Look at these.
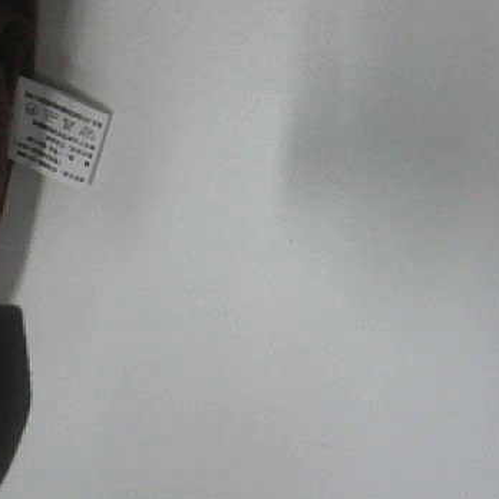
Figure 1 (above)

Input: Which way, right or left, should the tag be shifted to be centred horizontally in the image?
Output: right
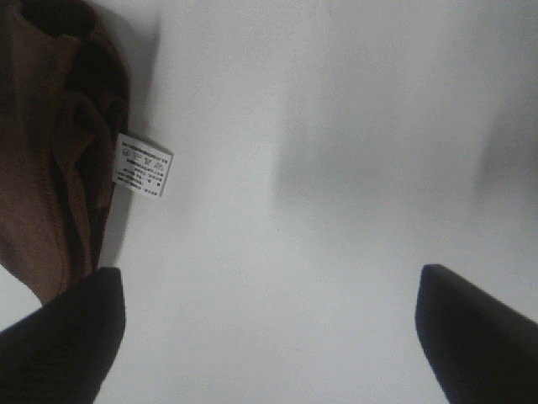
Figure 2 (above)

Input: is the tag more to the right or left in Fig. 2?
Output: left
